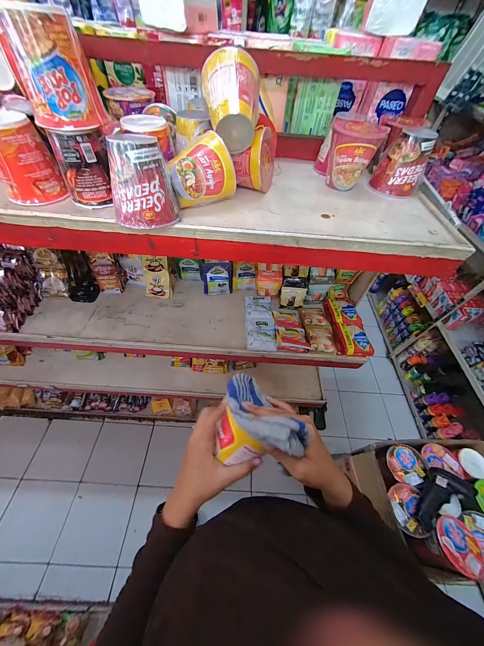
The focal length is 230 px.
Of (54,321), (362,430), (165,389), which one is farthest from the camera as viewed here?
(362,430)

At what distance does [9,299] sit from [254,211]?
75.3 cm

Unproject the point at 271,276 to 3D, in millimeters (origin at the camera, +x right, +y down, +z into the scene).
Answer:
(100, -154, 760)

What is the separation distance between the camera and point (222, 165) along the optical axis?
0.388 metres

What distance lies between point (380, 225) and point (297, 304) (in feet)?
1.233

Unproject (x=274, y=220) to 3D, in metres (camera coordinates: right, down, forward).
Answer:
(0.061, -0.194, 0.429)

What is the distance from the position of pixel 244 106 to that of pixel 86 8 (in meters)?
1.616

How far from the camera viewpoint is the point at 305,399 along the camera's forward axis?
997 millimetres

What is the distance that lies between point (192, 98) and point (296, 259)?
505mm

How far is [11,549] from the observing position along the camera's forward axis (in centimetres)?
107.1

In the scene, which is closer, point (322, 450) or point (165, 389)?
point (322, 450)

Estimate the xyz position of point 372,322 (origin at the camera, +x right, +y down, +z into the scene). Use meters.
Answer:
(1.178, -0.008, 2.054)

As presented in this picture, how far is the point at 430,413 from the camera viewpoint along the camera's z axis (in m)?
1.424

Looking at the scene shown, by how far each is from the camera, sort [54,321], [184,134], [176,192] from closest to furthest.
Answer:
[176,192], [184,134], [54,321]

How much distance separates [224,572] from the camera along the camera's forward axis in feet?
0.717

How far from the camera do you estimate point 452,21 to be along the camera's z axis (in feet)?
3.623

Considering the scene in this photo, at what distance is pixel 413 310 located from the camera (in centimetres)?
165.9

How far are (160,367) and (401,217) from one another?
1.019 m

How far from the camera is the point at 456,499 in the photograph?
0.585 metres

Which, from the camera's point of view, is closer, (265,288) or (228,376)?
(265,288)

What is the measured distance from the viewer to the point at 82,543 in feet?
3.593

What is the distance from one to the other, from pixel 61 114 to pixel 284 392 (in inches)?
43.11

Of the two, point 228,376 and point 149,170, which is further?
point 228,376
